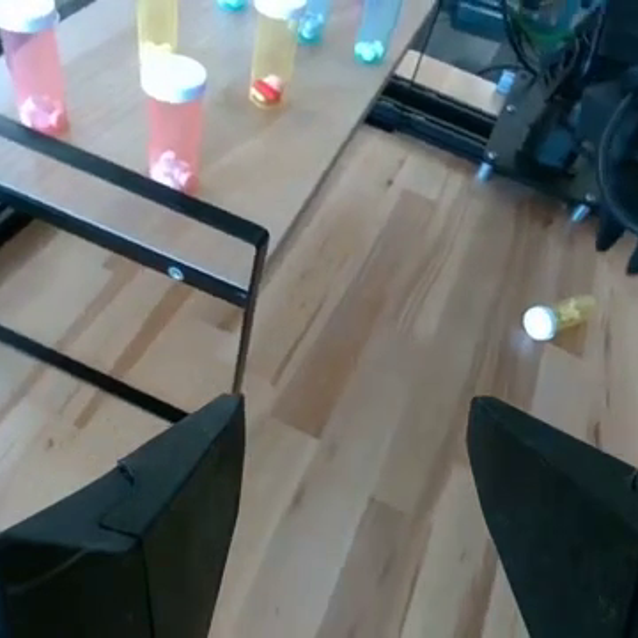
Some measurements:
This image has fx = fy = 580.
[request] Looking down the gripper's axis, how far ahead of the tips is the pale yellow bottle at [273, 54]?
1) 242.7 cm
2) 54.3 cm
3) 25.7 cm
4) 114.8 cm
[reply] 3
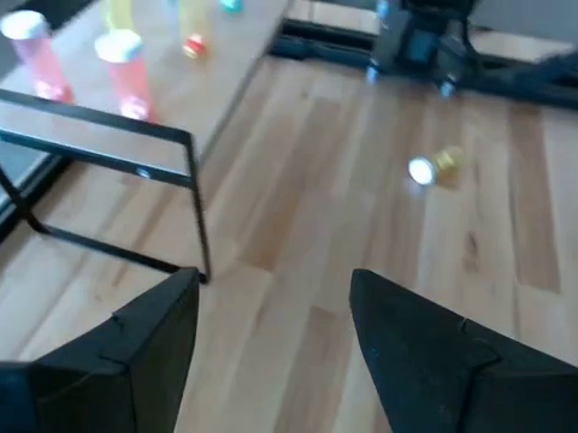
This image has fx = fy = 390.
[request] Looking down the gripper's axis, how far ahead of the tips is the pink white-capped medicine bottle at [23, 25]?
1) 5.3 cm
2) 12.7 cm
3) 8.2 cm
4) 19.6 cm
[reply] 4
